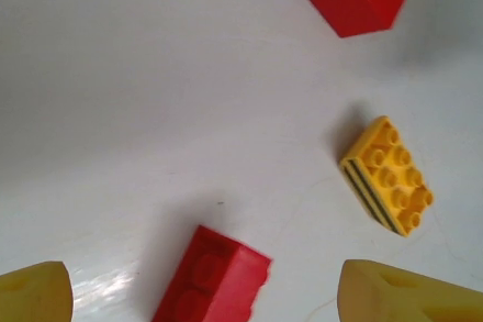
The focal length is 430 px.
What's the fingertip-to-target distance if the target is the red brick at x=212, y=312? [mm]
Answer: 76 millimetres.
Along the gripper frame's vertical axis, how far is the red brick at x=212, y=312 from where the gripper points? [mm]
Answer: 61 millimetres down.
